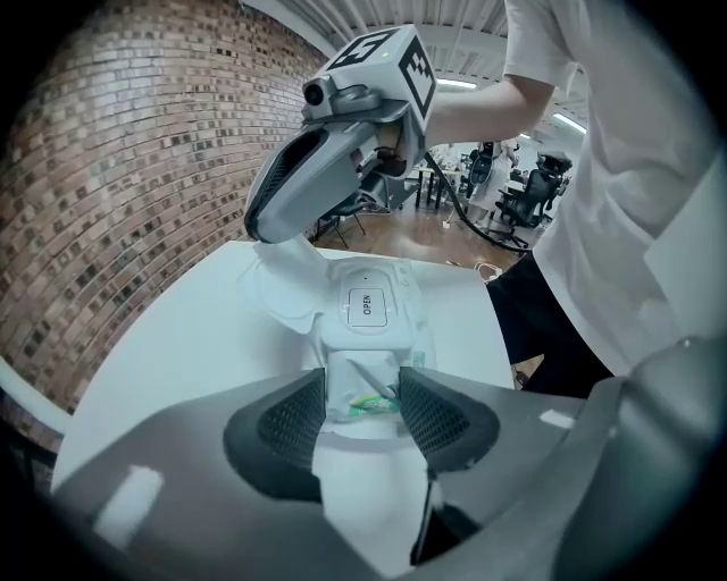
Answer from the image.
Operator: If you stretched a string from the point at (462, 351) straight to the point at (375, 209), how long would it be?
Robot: I get 125.0 inches.
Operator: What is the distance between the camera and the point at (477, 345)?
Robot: Roughly 6.7 inches.
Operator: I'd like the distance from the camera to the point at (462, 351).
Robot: About 6.5 inches.
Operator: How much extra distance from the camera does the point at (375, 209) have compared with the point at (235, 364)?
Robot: I'd say 111.3 inches.
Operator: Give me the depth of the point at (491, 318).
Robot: That's 7.8 inches.
